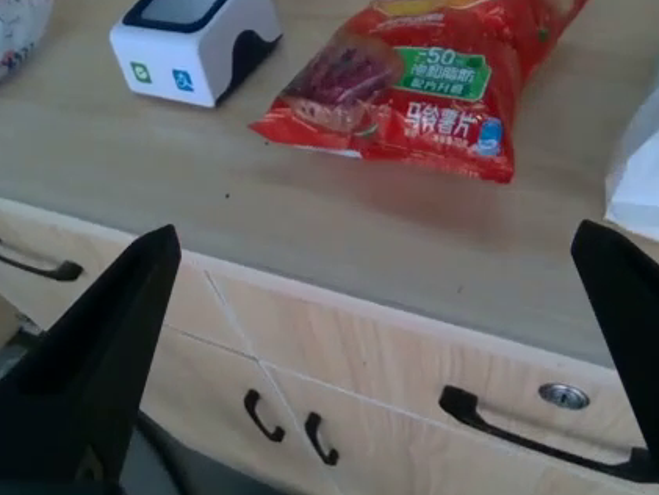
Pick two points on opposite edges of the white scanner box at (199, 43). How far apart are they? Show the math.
Real size ≈ 13.1 cm
Endpoints: (110, 43), (276, 43)
Size in pixels = 276 − 110 = 166 px
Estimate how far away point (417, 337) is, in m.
0.275
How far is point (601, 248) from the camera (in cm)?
11.2
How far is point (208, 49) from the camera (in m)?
0.371
